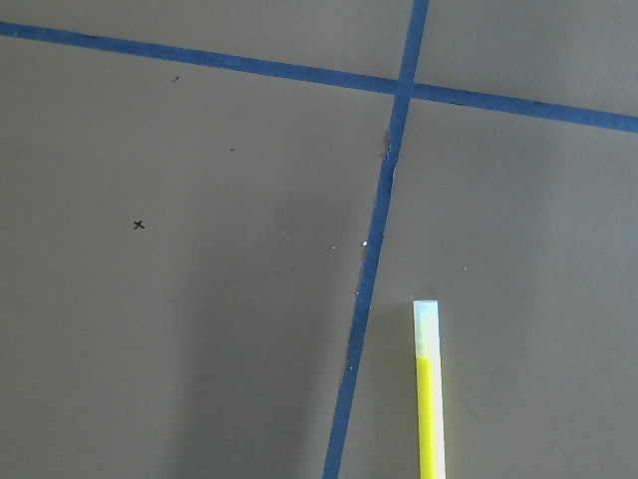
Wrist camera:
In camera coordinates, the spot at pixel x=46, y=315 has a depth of 13.2 in.
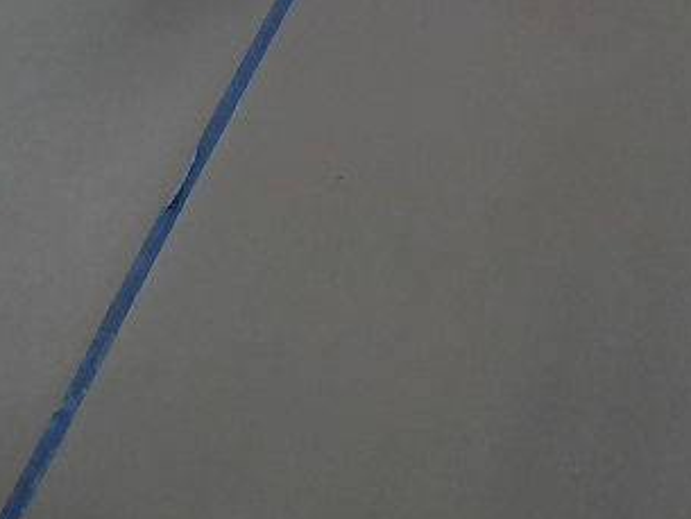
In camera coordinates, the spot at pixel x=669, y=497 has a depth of 12.4 in.
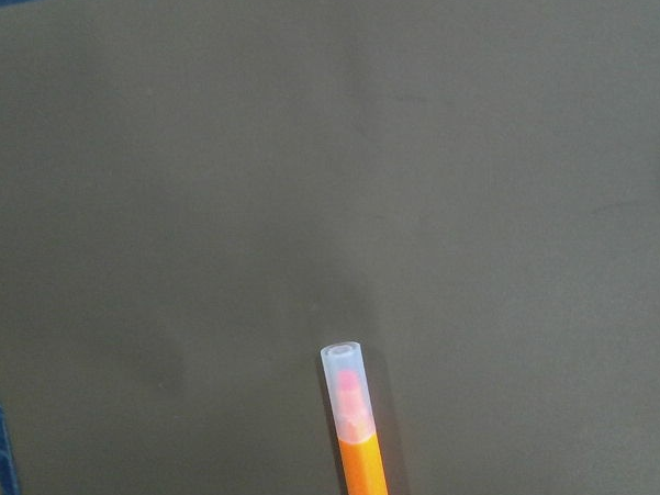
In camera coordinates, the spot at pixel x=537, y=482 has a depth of 8.1 in.
